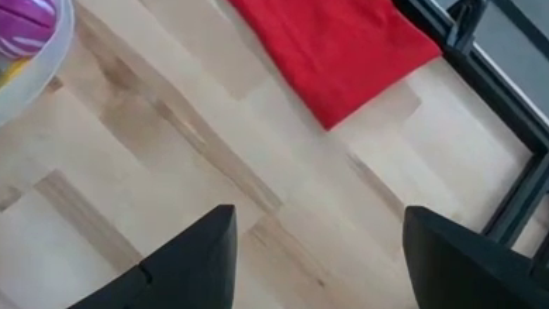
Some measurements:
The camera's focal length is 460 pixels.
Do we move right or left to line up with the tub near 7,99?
left
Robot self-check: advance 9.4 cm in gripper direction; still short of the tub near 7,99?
yes
